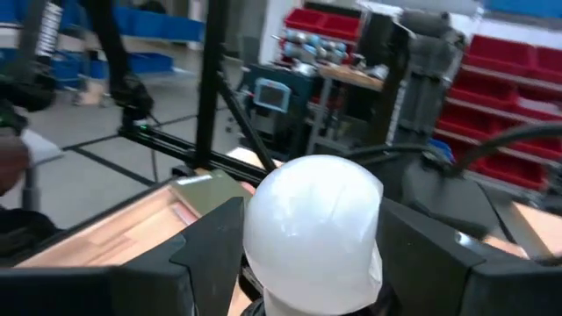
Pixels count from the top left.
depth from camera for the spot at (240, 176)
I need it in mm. 694
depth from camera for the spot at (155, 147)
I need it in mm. 732
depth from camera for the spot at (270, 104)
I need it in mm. 2401
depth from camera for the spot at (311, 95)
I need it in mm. 2458
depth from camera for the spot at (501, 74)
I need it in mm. 2343
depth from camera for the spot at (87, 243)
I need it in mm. 429
